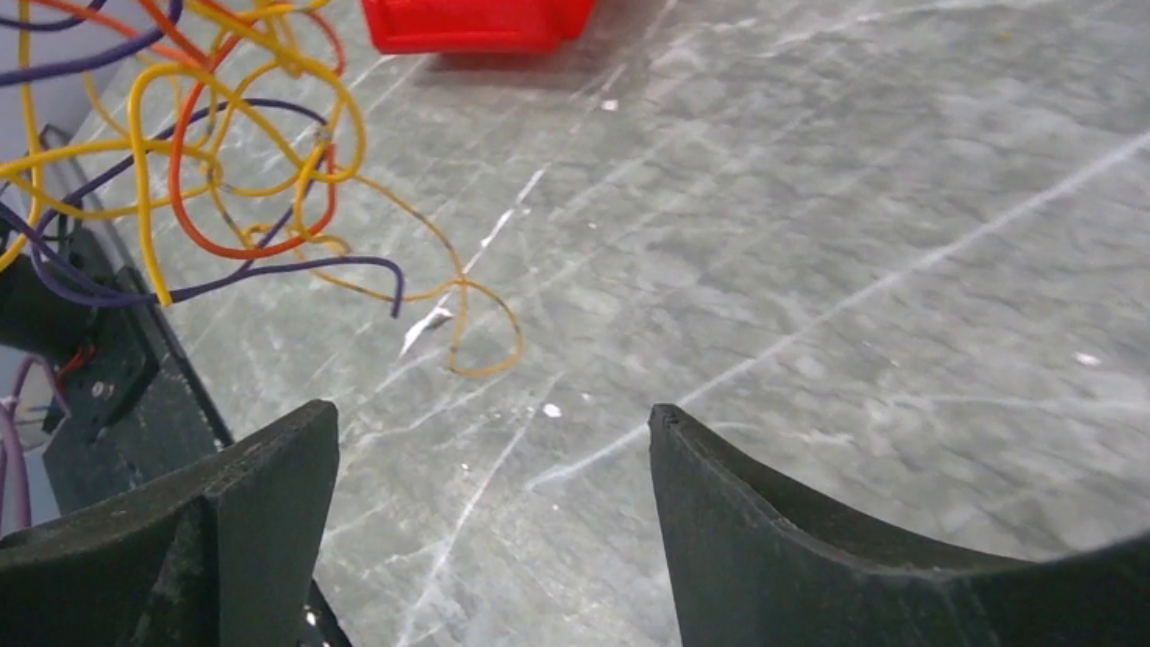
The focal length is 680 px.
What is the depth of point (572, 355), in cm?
27.9
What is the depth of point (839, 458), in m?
0.216
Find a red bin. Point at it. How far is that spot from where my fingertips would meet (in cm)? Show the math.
Where the fingertips would meet: pixel (490, 418), depth ≈ 14.9 cm
Red bin: pixel (516, 7), depth ≈ 30.4 cm
Forward = object depth − fingertip depth = 30.4 − 14.9 = 15.5 cm
Right of the fingertips ≈ 0.5 cm
Down from the fingertips ≈ -16.6 cm
Straight-line distance = √(forward² + right² + down²) = √(15.5² + 0.5² + (-16.6)²) = 22.7 cm
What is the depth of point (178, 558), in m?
0.080
